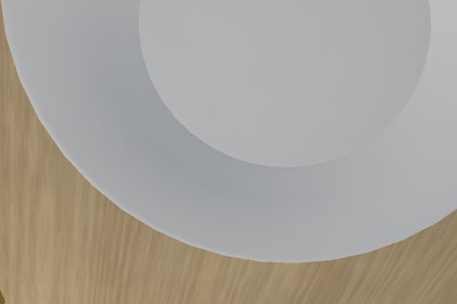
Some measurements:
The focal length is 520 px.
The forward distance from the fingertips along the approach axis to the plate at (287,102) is 12.7cm.
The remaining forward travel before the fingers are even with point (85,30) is 12.2cm.
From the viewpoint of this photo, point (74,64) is 19.5cm away.
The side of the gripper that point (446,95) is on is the right.
